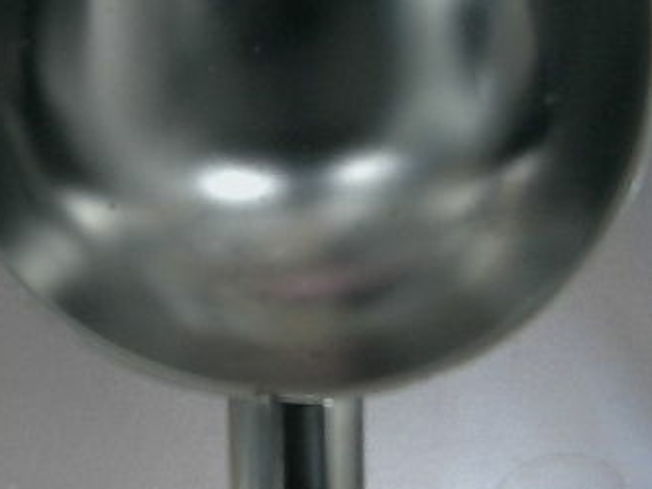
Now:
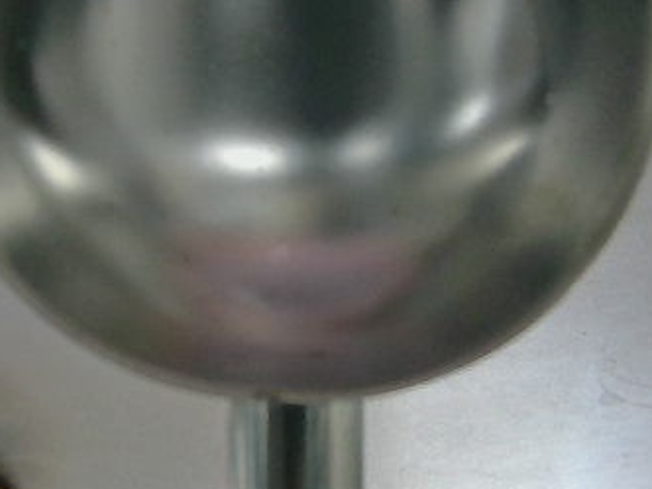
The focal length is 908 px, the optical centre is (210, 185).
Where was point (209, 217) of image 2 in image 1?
moved
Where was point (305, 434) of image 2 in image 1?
on the gripper
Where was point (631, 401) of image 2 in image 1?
hidden
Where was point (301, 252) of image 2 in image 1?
moved
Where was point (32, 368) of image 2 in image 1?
out of view
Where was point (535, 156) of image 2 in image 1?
moved
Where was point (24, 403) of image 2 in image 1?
out of view
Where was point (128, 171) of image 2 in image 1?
moved
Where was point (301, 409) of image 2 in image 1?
on the gripper
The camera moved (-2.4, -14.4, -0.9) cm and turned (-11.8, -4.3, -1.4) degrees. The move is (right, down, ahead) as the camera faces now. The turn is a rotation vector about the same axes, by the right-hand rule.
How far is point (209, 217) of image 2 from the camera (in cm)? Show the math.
Match in image 1: it moved, so can't triangulate
Estimated depth ≈ 11.1 cm
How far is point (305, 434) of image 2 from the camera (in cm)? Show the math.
Match in image 1: it moves with the camera, so can't triangulate
Estimated depth ≈ 10.7 cm
